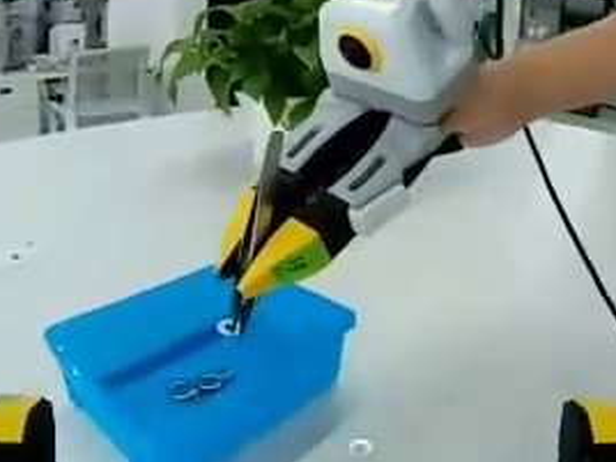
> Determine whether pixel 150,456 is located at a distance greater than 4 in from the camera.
yes
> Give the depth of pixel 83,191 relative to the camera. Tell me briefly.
Its depth is about 25.8 in.
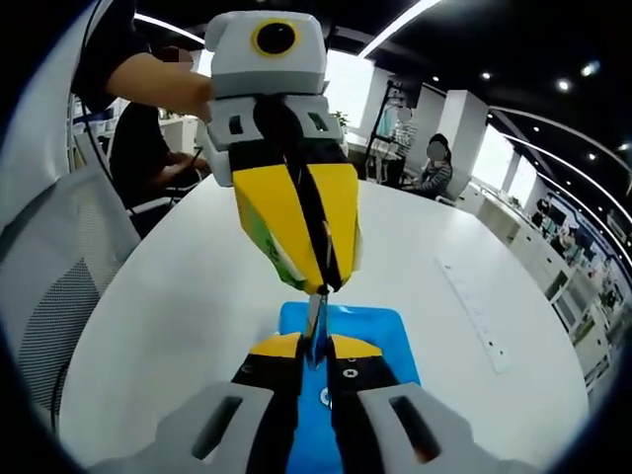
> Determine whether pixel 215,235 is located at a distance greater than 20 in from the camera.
no
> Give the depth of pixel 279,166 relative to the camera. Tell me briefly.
Its depth is about 3.1 in.
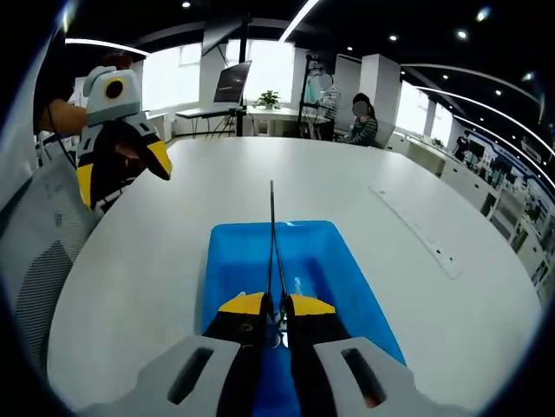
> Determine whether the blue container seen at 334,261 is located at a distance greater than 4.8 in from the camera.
yes
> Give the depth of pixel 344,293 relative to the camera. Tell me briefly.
Its depth is about 5.7 in.
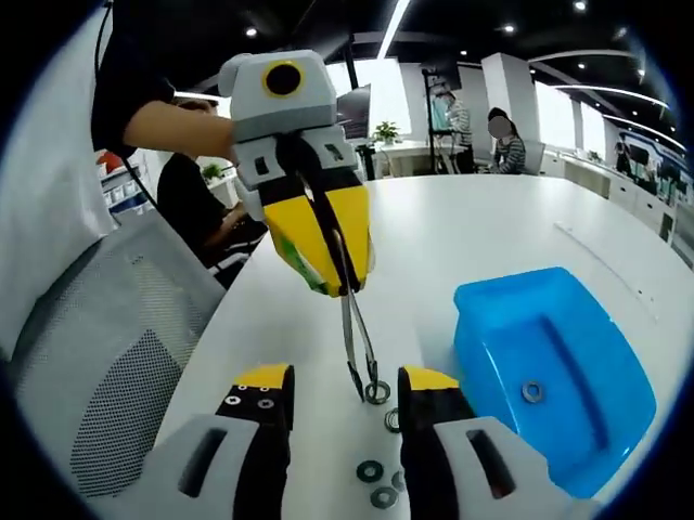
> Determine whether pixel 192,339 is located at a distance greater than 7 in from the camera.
yes
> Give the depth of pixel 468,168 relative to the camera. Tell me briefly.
Its depth is about 80.4 in.
